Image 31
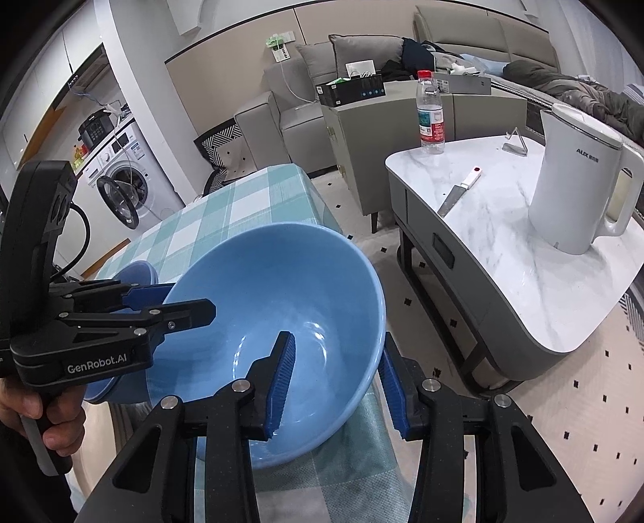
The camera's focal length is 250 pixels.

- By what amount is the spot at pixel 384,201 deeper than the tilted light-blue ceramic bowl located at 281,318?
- Approximately 58.0 centimetres
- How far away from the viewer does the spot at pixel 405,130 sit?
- Approximately 59.5 centimetres
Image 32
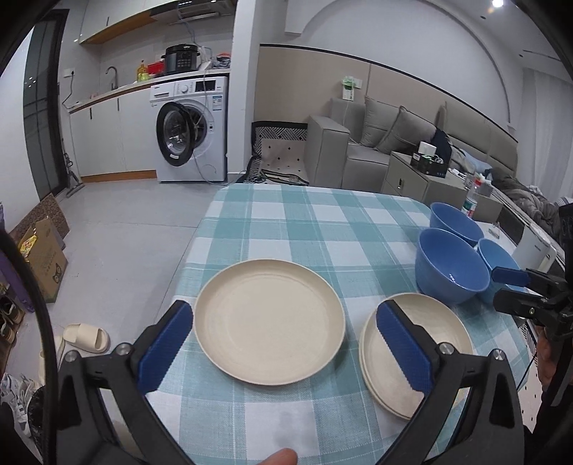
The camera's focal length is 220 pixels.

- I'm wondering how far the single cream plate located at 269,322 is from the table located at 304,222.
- Approximately 26.5 centimetres
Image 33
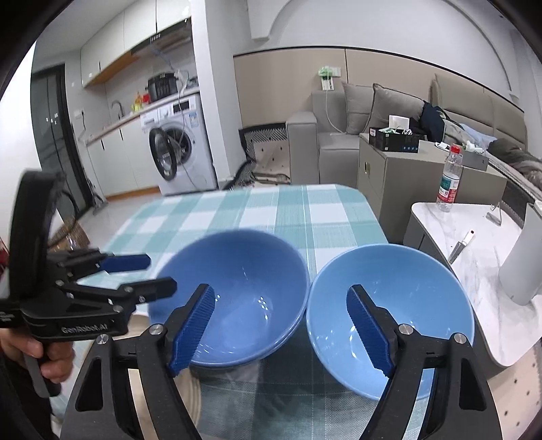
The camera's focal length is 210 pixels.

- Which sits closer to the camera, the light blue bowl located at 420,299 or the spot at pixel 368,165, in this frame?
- The light blue bowl located at 420,299
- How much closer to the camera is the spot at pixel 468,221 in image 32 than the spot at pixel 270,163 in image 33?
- 158.8 centimetres
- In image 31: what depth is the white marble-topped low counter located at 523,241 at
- Approximately 31.5 centimetres
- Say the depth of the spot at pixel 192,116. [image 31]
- Approximately 140.1 centimetres
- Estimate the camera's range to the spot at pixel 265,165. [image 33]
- Approximately 202.6 centimetres
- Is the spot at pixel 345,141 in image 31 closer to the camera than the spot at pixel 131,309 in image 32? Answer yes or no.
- Yes
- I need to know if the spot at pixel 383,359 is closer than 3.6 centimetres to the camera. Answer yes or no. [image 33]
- No
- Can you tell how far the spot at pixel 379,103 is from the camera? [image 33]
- Approximately 107.9 centimetres
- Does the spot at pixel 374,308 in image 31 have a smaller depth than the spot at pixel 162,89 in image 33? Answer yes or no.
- Yes
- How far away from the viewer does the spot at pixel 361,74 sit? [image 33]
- Approximately 135.7 centimetres
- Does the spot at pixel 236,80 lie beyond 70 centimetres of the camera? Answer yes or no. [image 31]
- Yes
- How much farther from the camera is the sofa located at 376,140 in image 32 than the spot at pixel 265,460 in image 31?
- 156.4 centimetres
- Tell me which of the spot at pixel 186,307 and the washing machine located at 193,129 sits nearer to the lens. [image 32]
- The spot at pixel 186,307
